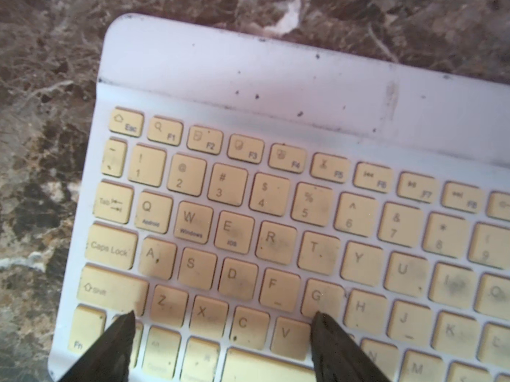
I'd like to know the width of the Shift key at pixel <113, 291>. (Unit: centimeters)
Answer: 1.5
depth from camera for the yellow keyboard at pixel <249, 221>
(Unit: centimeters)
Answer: 9.7
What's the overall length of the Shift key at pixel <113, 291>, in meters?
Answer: 0.029
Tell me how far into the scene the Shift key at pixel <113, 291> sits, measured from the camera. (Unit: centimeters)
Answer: 10.1
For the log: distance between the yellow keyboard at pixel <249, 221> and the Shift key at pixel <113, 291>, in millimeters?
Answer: 62
